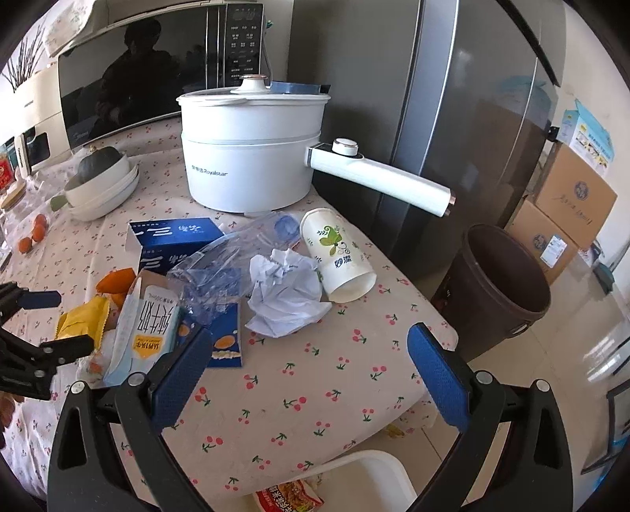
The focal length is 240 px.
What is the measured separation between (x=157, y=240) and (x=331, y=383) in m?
0.205

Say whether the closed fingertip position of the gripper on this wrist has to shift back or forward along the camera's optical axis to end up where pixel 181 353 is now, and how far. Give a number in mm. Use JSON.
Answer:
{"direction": "back", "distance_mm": 49}

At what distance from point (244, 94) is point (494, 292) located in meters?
0.491

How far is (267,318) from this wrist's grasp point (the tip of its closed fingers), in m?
0.076

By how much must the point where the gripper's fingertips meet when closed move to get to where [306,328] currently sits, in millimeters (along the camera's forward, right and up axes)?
(97, -4, -28)

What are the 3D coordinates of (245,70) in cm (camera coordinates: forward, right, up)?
(36.9, -13.1, 38.7)

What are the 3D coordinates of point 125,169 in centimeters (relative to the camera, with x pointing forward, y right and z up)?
(32.7, -34.0, 16.7)

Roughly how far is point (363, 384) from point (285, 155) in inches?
10.98

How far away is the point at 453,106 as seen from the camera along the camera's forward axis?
0.874ft

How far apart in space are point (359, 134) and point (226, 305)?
0.417 meters

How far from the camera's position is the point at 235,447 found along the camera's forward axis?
136 mm

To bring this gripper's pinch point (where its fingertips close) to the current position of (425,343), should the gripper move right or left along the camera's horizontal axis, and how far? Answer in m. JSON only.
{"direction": "right", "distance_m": 0.048}

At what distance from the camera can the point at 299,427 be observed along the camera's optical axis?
15.6 centimetres

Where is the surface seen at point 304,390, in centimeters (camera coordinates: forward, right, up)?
(18.0, -0.4, -10.7)

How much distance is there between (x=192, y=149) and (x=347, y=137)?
33.2 centimetres

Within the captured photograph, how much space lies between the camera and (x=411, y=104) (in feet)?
0.998

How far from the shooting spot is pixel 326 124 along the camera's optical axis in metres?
0.528

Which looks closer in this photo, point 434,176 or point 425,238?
point 434,176

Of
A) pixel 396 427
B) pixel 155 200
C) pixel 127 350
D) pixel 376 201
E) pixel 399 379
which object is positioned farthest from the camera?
pixel 376 201

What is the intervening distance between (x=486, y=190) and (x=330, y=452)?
67.0 centimetres

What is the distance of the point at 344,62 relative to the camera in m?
0.391

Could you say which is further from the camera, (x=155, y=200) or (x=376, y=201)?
(x=376, y=201)

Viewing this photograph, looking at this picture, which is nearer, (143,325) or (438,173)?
(143,325)

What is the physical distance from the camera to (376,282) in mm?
279

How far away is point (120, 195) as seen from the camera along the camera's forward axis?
0.323 meters

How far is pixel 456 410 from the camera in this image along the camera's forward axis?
0.059 meters

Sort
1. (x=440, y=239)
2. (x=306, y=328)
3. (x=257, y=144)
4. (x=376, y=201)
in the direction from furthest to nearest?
(x=440, y=239), (x=376, y=201), (x=257, y=144), (x=306, y=328)
